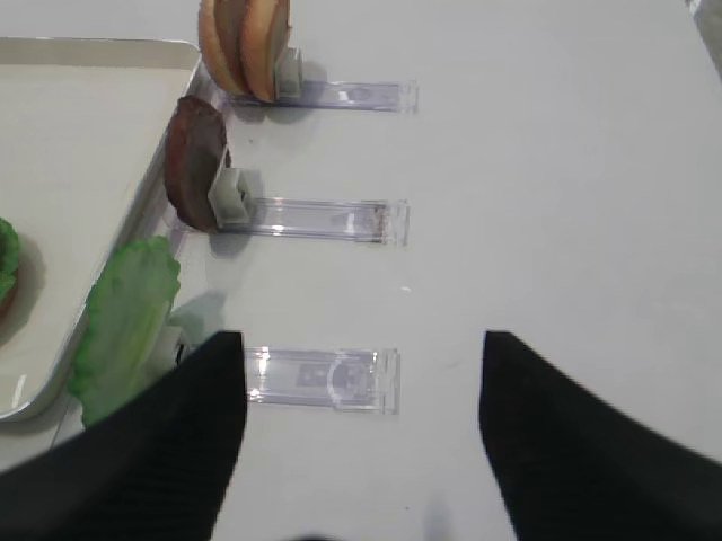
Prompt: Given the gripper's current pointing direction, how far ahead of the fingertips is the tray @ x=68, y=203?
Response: 0.314 m

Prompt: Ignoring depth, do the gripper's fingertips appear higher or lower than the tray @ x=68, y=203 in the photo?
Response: lower

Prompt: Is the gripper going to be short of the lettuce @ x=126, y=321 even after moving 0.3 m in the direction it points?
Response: no

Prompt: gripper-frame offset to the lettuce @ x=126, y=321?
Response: left: 0.120 m, then down: 0.069 m, then forward: 0.147 m

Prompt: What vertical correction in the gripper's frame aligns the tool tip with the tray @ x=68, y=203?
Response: down: 0.056 m

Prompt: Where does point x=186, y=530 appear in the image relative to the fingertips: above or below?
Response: below

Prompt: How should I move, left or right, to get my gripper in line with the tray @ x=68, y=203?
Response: left

